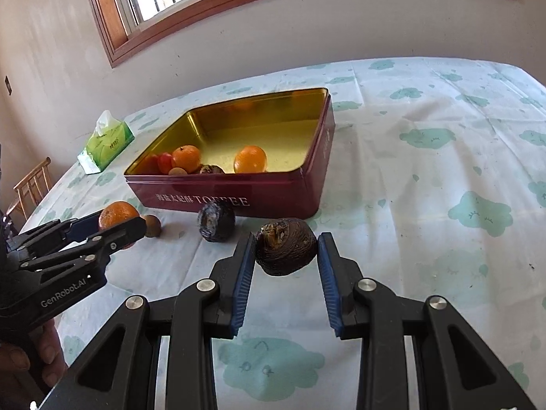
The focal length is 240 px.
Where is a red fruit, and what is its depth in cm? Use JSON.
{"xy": [164, 161], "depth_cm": 31.0}
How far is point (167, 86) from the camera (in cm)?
81.7
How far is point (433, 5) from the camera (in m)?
0.463
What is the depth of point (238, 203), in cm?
21.4
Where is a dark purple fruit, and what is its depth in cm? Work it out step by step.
Location: (286, 243)
Edges: (272, 221), (296, 270)
Apparent size = √((296 − 272)² + (270 − 221)²) = 55 px
Real size ≈ 2.8 cm
Distance from the camera = focal length × real size ÷ apparent size = 240 × 2.8 ÷ 55 = 12.2 cm
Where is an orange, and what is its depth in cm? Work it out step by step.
Location: (251, 160)
Edges: (234, 159), (266, 159)
Apparent size = 266 − 234 = 32 px
Real size ≈ 3.4 cm
Distance from the camera = focal length × real size ÷ apparent size = 240 × 3.4 ÷ 32 = 25.5 cm
